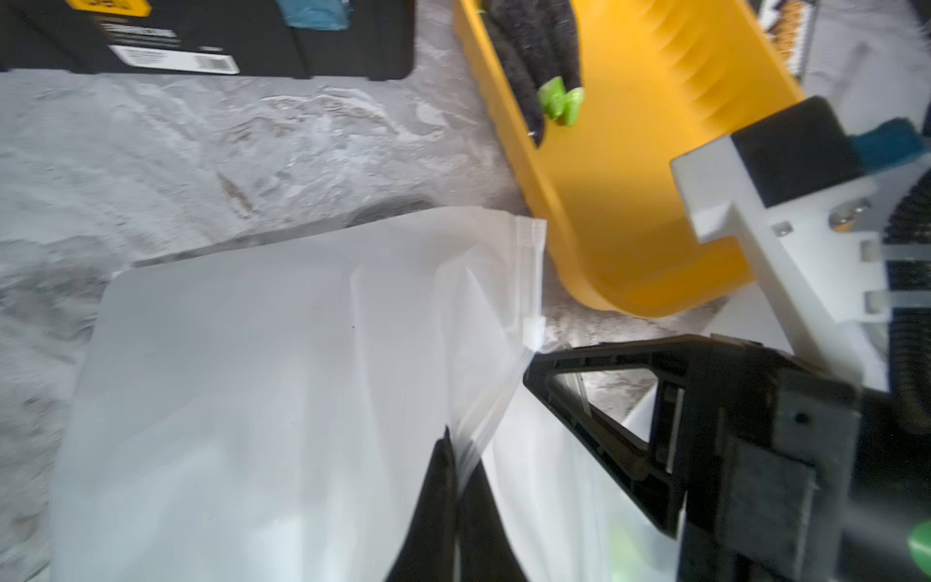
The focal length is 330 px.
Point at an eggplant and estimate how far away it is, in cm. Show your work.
Location: (521, 83)
Edge pixels: (498, 27), (543, 138)
Span in pixels = sqrt((543 - 498)^2 + (138 - 27)^2) = 120 px
True span ≈ 11.0 cm
Distance from the camera = focal length * true span / span in pixels = 330 * 11.0 / 120 = 30.2 cm
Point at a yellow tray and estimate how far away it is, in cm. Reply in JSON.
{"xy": [683, 73], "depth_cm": 34.2}
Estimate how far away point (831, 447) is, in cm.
8.1
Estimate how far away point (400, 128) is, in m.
0.307
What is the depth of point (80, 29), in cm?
24.5
